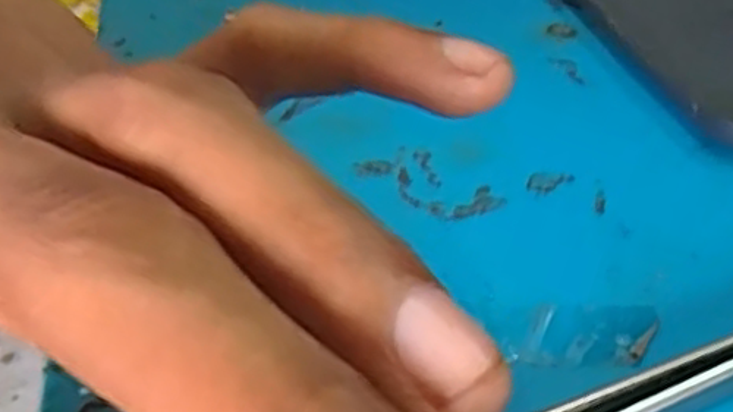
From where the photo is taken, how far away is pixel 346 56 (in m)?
0.124

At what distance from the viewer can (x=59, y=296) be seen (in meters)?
0.083

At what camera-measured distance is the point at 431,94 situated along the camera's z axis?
12.1 cm

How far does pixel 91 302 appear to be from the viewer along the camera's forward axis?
3.20 inches

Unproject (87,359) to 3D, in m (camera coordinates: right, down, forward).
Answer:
(-0.024, 0.013, 0.084)

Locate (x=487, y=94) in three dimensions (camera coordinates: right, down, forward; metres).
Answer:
(0.016, -0.015, 0.118)

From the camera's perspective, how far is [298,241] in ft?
0.283

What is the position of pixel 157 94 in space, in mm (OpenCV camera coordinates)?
(-21, -12, 97)

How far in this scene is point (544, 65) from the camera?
0.195 m

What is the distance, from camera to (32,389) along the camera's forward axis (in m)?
0.146

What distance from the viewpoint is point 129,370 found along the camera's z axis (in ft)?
0.261

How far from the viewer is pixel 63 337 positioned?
0.084 meters
